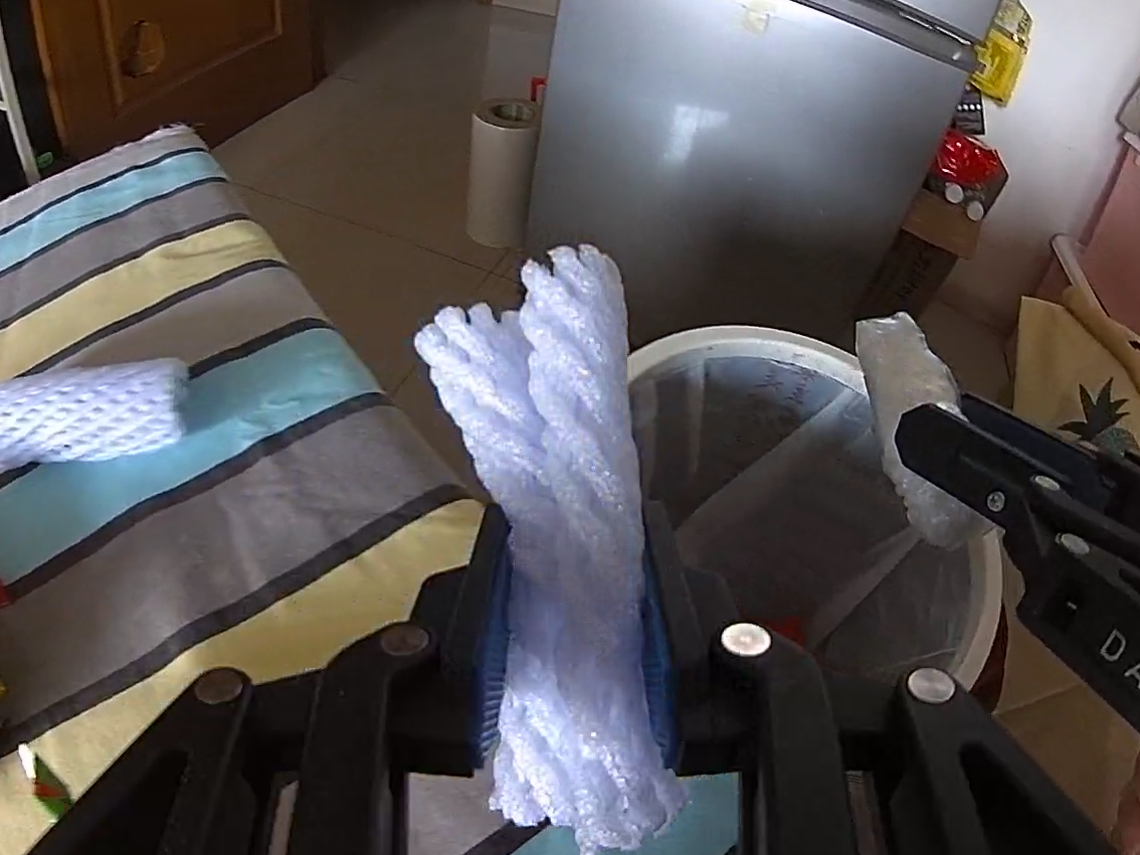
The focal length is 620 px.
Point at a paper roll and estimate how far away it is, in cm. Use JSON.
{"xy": [500, 172], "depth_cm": 98.8}
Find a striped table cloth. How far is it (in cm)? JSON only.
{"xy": [227, 475], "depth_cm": 19.3}
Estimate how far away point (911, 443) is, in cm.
14.5
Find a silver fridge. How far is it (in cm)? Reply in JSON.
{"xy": [761, 71], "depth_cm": 60.0}
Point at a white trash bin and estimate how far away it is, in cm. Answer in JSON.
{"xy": [987, 575], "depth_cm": 25.0}
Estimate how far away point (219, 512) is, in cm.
18.2
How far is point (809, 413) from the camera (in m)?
0.36
